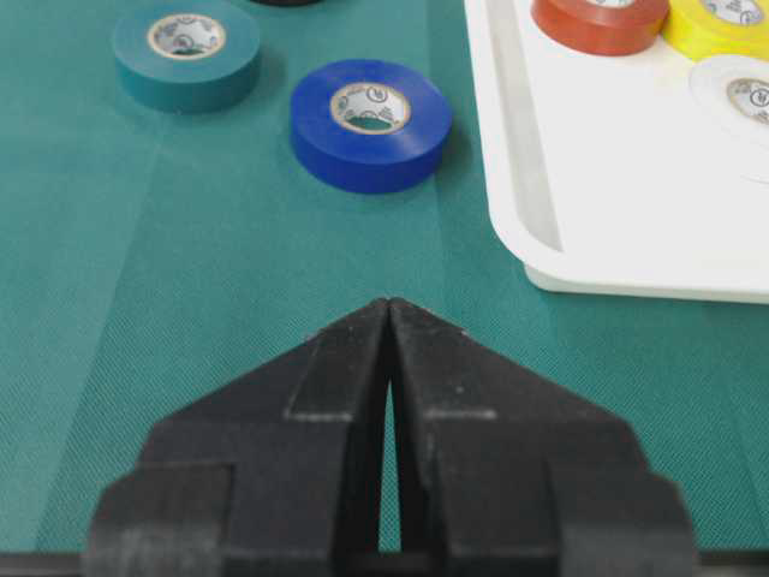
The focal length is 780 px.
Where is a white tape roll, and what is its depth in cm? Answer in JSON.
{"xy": [727, 84], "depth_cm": 38.3}
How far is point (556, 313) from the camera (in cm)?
31.4
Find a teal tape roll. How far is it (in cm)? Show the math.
Pixel: (185, 53)
Edges: (115, 56), (257, 56)
Size in the image = 257 - 115 = 142 px
Actual size ≈ 6.4 cm
Distance from the camera = focal length * actual size / size in the image = 780 * 6.4 / 142 = 35.2 cm
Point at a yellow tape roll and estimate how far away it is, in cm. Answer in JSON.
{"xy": [703, 29], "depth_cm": 41.9}
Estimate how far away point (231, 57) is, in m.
0.365
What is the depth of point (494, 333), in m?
0.305
